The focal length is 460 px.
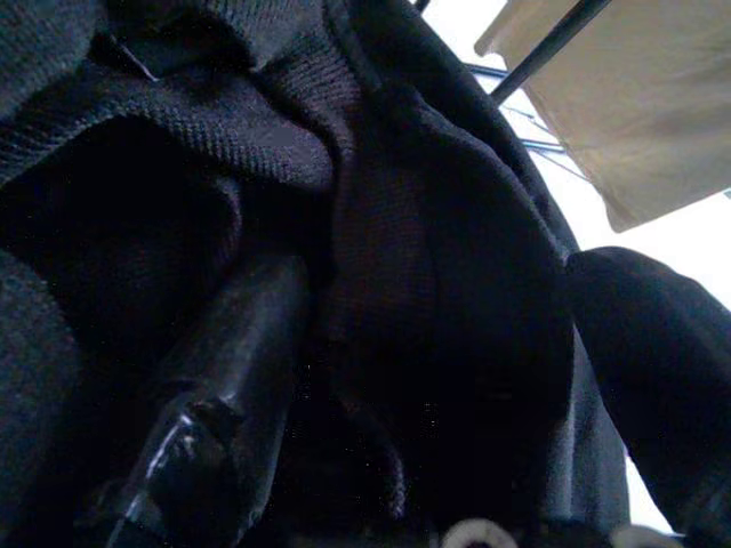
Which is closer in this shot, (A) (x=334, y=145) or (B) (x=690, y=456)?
(B) (x=690, y=456)

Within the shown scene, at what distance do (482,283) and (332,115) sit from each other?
1.80 inches

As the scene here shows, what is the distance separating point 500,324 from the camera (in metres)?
0.10

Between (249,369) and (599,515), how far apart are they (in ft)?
0.30

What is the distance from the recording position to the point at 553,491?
8.4 cm

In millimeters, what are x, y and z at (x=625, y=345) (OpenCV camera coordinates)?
(46, 13, 78)

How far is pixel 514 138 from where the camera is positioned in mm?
100

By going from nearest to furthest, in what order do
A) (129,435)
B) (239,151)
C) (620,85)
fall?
(129,435) → (239,151) → (620,85)

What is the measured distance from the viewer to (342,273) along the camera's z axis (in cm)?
9.4

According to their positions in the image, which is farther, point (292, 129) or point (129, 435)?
point (292, 129)

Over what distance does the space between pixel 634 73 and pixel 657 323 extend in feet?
2.22

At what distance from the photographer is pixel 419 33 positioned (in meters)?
0.10

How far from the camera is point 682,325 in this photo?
0.07 m

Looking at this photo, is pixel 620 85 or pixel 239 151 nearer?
pixel 239 151

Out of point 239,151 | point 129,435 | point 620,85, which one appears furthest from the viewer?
point 620,85

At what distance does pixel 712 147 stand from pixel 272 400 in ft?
2.25

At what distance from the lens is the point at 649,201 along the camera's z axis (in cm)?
63.2

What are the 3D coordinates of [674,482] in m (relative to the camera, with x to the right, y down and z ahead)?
(0.045, 0.030, 0.065)

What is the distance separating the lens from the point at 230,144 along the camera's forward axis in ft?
0.24

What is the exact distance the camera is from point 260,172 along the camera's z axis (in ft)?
0.26

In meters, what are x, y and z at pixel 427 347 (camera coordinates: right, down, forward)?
(0.014, 0.016, 0.095)

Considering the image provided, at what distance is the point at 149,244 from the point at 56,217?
14 millimetres

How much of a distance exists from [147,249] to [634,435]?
89mm
